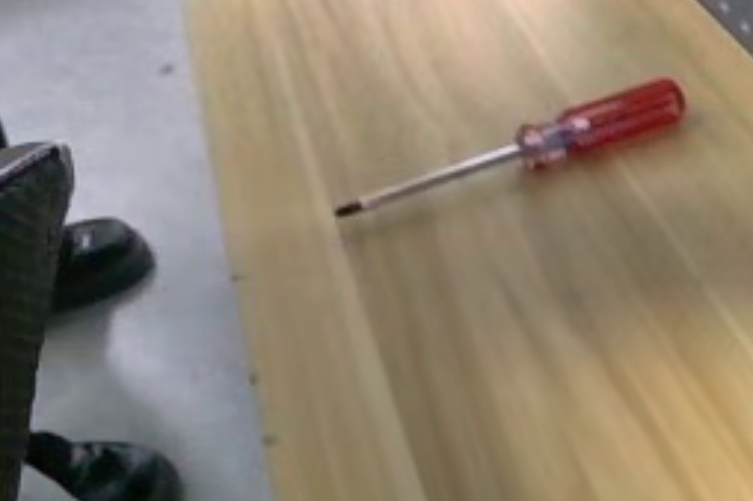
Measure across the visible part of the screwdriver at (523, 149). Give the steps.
Physical size ≈ 17.8 cm
Endpoints: (335, 211), (682, 98)
Size in the image = sqrt((682 - 335)^2 + (211 - 98)^2) = 365 px
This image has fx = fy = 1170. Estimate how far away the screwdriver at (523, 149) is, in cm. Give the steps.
Distance = focal length * physical size / size in the image = 1170 * 17.8 / 365 = 57.1 cm
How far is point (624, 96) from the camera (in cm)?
57.9
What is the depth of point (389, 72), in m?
0.663
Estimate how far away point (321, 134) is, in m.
0.628
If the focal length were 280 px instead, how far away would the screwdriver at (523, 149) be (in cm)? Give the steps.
Distance = focal length * physical size / size in the image = 280 * 17.8 / 365 = 13.7 cm
